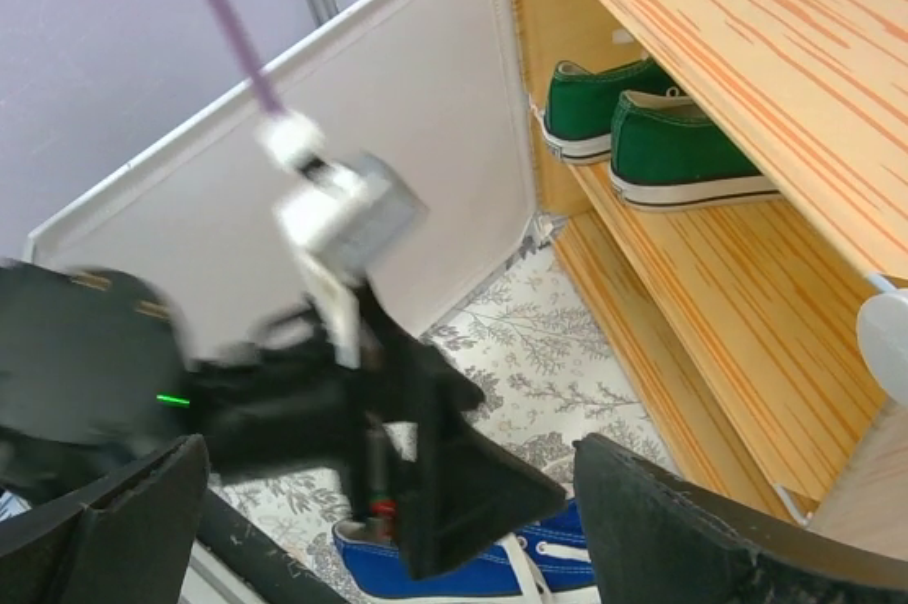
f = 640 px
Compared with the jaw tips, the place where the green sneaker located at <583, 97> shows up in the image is higher.
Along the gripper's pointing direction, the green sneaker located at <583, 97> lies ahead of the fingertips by 367 mm.
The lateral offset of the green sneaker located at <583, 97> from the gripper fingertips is 139 mm to the right.
